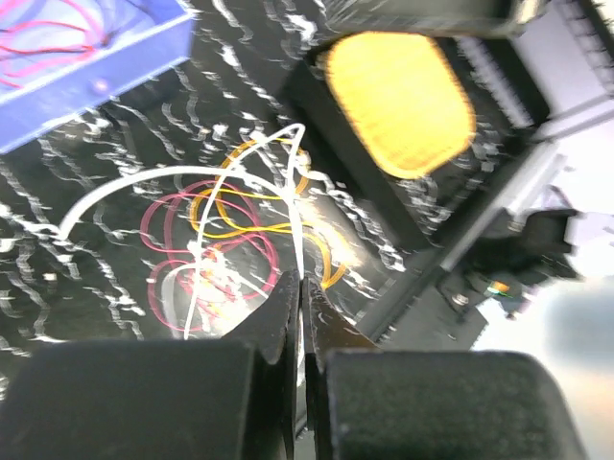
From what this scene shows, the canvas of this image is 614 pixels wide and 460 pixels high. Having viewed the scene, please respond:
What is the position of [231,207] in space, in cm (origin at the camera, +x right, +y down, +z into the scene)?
(-8.9, -3.0, 43.6)

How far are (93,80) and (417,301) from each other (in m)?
0.46

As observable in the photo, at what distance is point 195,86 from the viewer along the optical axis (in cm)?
44.4

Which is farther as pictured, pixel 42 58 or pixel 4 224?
pixel 42 58

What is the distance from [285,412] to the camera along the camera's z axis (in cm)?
6.1

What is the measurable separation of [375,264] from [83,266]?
1.113 ft

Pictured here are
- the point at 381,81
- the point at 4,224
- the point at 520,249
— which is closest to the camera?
the point at 4,224

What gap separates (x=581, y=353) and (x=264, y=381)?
0.77m

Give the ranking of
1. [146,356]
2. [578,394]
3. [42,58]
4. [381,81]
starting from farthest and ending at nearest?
1. [578,394]
2. [381,81]
3. [42,58]
4. [146,356]

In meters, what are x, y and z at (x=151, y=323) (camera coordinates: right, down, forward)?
(-0.161, 0.092, 0.382)

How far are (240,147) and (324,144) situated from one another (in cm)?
11.6

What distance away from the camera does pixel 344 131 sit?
0.44 metres

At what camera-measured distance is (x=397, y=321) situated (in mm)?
496

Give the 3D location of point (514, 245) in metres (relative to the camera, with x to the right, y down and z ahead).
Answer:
(0.270, 0.016, 0.485)

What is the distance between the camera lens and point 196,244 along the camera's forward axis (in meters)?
0.41

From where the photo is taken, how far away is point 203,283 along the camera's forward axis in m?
0.41

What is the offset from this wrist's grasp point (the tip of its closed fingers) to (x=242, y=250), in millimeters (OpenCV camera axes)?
(-74, 0, 283)

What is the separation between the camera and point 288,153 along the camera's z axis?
18.76 inches

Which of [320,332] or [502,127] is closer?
[320,332]

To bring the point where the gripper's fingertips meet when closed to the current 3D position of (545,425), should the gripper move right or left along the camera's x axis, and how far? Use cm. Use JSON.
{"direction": "right", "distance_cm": 2.1}

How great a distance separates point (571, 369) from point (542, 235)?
0.31m

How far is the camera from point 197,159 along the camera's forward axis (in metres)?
0.43

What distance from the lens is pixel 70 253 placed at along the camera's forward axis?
14.35 inches

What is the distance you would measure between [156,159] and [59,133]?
95 mm

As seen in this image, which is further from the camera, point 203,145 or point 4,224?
point 203,145

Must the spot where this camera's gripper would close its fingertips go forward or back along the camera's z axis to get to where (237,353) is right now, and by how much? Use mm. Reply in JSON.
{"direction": "back", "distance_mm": 114}

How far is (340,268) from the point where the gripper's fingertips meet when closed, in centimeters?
33.2
